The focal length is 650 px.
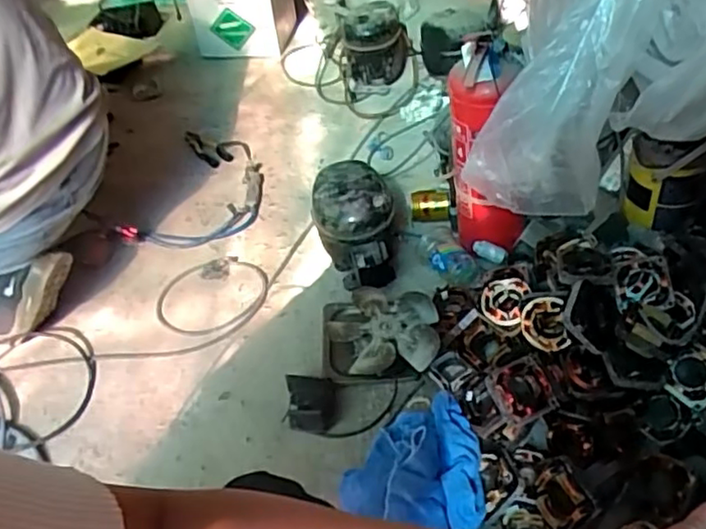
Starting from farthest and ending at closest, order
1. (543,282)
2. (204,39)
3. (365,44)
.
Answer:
1. (204,39)
2. (365,44)
3. (543,282)

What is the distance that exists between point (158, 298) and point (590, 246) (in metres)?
0.783

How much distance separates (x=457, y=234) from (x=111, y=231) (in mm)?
684

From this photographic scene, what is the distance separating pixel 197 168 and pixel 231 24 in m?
0.489

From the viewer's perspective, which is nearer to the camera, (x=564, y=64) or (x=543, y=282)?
(x=564, y=64)

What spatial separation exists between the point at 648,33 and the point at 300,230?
883 millimetres

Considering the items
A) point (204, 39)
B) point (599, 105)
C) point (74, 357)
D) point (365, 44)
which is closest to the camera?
point (599, 105)

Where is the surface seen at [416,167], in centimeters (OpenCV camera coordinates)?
(14.4, -21.8, 144.9)

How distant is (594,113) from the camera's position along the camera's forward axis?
59.6 centimetres

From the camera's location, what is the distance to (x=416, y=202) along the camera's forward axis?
1.314 m

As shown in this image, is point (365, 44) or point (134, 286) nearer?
point (134, 286)

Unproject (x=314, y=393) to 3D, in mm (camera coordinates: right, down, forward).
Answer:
(-58, 200, 1027)

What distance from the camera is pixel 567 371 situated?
92.0cm

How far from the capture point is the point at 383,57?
161.5 centimetres

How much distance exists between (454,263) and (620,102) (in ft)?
1.780

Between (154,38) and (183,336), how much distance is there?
42.26 inches

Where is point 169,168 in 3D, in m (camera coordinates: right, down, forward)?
(-0.429, -0.227, 1.578)

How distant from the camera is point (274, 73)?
179.2 centimetres

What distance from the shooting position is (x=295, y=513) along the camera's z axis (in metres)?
0.360

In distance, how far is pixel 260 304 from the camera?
1223 mm

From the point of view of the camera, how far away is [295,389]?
1.047m

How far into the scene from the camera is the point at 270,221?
139.5cm

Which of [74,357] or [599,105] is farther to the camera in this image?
[74,357]
